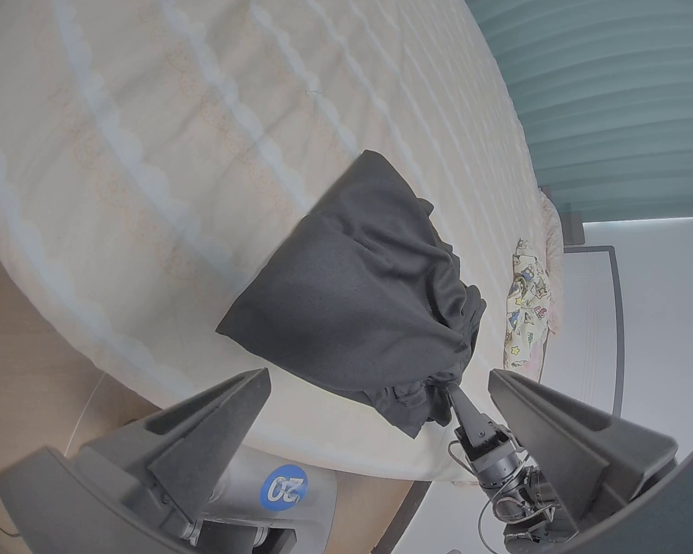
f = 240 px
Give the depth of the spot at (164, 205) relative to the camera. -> 11.5 cm
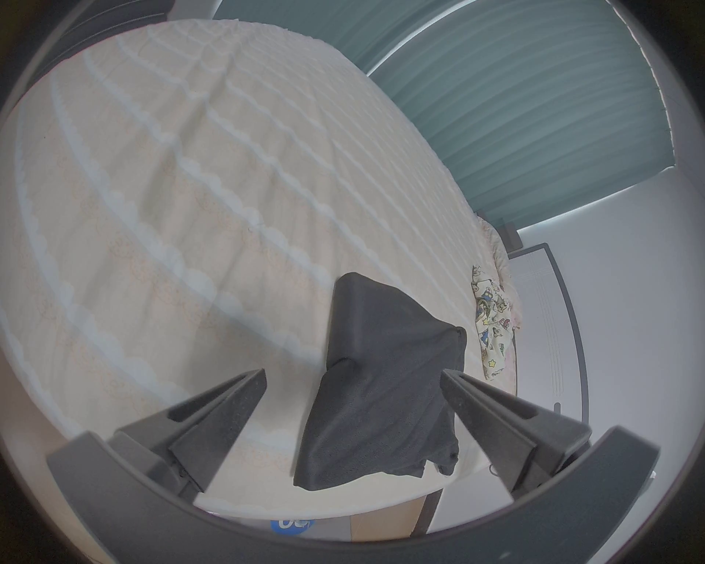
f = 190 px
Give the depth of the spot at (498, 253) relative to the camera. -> 103.2 cm
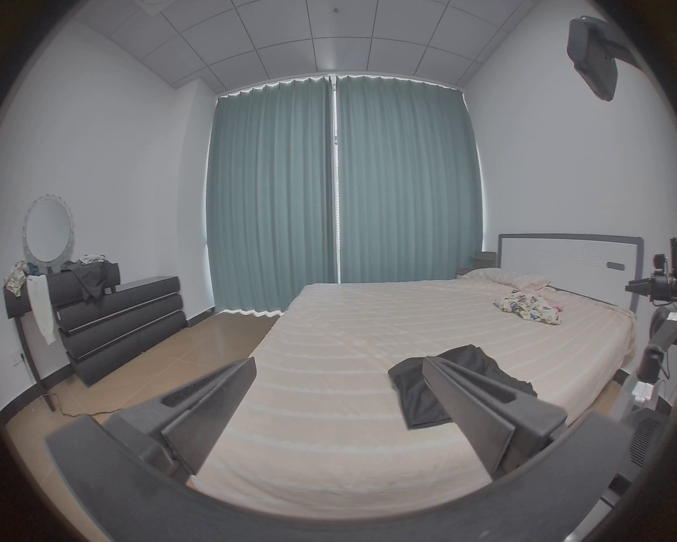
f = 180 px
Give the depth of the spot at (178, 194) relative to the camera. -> 139.1 cm
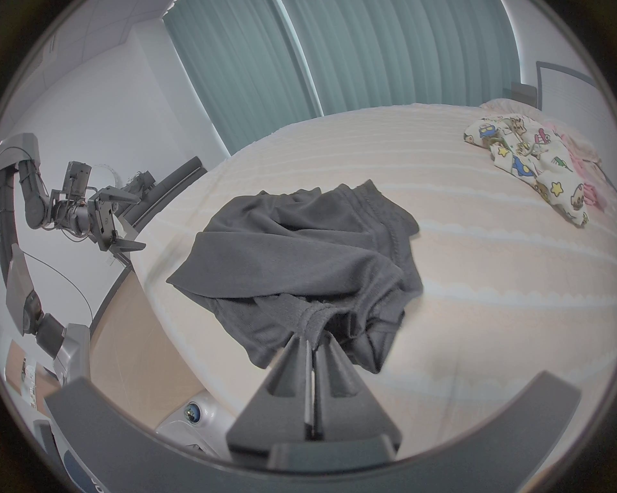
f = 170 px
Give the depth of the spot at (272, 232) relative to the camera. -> 18.1 cm
